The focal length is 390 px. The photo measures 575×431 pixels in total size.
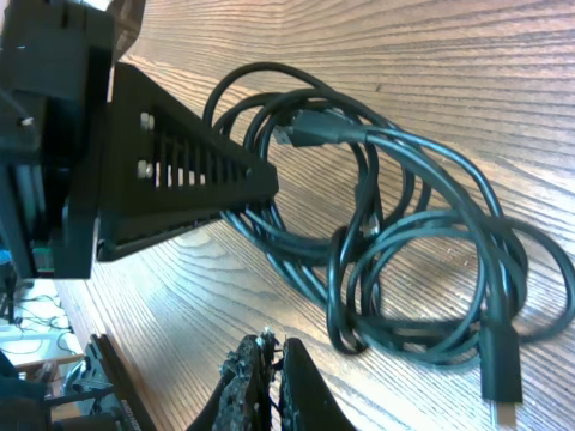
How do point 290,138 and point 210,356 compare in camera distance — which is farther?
point 210,356

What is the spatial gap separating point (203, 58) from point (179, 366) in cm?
37.6

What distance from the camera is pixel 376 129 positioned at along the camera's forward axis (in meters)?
0.176

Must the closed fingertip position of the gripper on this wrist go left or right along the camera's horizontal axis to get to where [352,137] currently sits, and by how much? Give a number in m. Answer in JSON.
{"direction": "right", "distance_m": 0.032}

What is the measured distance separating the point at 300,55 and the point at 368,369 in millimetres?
289

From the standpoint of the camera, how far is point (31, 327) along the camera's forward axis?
109.15 inches

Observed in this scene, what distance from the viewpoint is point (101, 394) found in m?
0.420

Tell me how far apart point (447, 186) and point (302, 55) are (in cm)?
26.8

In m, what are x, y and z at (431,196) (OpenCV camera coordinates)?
(0.096, -0.012, 0.261)

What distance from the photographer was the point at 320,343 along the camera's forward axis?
29.6cm

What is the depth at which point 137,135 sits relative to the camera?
136mm

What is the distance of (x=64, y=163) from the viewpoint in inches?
4.61

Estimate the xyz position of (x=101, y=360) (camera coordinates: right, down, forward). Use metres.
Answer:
(-0.225, 0.175, 0.463)

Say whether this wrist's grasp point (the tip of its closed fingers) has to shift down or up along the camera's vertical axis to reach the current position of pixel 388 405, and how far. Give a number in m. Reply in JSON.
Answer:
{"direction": "down", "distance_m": 0.089}

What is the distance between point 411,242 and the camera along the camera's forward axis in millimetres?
266

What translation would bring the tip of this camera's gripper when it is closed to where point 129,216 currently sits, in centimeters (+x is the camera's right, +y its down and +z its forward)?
(-4.9, -3.4, 3.0)

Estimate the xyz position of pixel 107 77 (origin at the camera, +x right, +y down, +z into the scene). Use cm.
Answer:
(-6.0, -4.6, 12.8)

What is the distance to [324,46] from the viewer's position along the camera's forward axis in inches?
14.19

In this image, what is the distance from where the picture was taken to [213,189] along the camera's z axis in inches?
6.08

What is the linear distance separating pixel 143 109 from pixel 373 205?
103 mm

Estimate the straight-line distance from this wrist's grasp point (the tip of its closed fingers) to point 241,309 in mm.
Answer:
272

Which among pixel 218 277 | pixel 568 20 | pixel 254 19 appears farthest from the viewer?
pixel 254 19

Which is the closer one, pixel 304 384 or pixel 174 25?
pixel 304 384

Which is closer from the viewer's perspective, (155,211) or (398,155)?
(155,211)

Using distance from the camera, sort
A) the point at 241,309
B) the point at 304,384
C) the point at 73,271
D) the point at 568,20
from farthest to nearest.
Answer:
the point at 241,309 → the point at 568,20 → the point at 73,271 → the point at 304,384

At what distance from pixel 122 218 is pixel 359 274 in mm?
95

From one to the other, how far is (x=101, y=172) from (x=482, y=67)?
249mm
